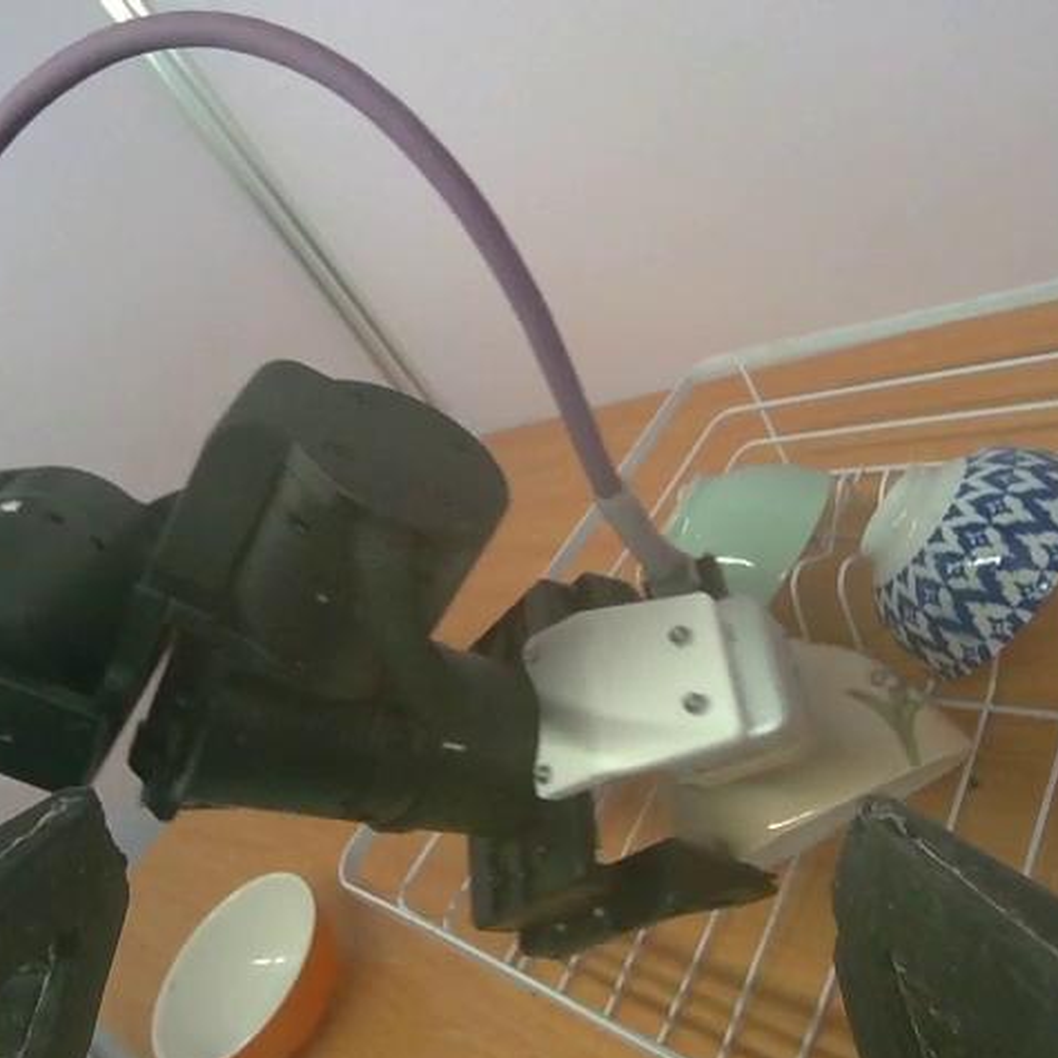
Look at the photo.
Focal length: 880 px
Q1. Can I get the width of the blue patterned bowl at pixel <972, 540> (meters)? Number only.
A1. 0.083

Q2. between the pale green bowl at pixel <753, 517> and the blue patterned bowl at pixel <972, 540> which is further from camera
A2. pale green bowl

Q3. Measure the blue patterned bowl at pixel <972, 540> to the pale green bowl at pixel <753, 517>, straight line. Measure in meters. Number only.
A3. 0.113

